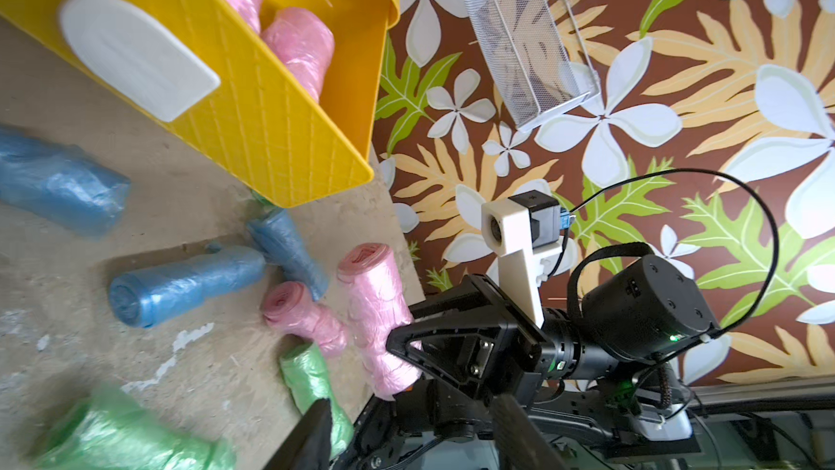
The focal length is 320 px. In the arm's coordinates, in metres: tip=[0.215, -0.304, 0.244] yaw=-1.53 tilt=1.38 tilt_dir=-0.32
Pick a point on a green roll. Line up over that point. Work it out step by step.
Green roll: pixel (111, 446)
Spot straight below the gripper: (79, 461)
Error right in the image ~ 0.009 m
Error up in the image ~ 0.008 m
Image right, in the arm's axes = (cos(yaw), sin(yaw)) = (cos(-1.53), sin(-1.53)) = (0.041, -0.999)
Image up, in the arm's axes = (-sin(yaw), cos(yaw)) = (0.999, 0.041)
Move = error right * image right + error up * image up = 0.009 * (0.041, -0.999) + 0.008 * (0.999, 0.041) = (0.008, -0.009) m
Target = tip + move = (0.215, -0.304) + (0.008, -0.009) = (0.223, -0.313) m
Distance to move = sqrt(0.008**2 + (-0.009)**2) = 0.012 m
Lined up before the move (within 0.02 m)? 0.012 < 0.02, so yes
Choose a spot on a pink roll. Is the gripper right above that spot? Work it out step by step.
Pink roll: pixel (298, 37)
Spot straight below the gripper: (79, 461)
Error right in the image ~ -0.061 m (measured parallel to the ground, though from here the point appears right of the landing spot)
Error up in the image ~ 0.180 m
Image right, in the arm's axes = (cos(yaw), sin(yaw)) = (cos(-1.53), sin(-1.53)) = (0.041, -0.999)
Image up, in the arm's axes = (-sin(yaw), cos(yaw)) = (0.999, 0.041)
Move = error right * image right + error up * image up = -0.061 * (0.041, -0.999) + 0.180 * (0.999, 0.041) = (0.177, 0.068) m
Target = tip + move = (0.215, -0.304) + (0.177, 0.068) = (0.392, -0.236) m
Distance to move = sqrt(0.177**2 + 0.068**2) = 0.190 m
Lined up (within 0.02 m)? 0.190 >= 0.02, so no
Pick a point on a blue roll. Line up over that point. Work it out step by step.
Blue roll: pixel (152, 295)
Spot straight below the gripper: (79, 461)
Error right in the image ~ -0.012 m (measured parallel to the ground, though from here the point appears right of the landing spot)
Error up in the image ~ 0.086 m
Image right, in the arm's axes = (cos(yaw), sin(yaw)) = (cos(-1.53), sin(-1.53)) = (0.041, -0.999)
Image up, in the arm's axes = (-sin(yaw), cos(yaw)) = (0.999, 0.041)
Move = error right * image right + error up * image up = -0.012 * (0.041, -0.999) + 0.086 * (0.999, 0.041) = (0.085, 0.016) m
Target = tip + move = (0.215, -0.304) + (0.085, 0.016) = (0.300, -0.288) m
Distance to move = sqrt(0.085**2 + 0.016**2) = 0.086 m
Lined up before the move (within 0.02 m)? 0.086 >= 0.02, so no
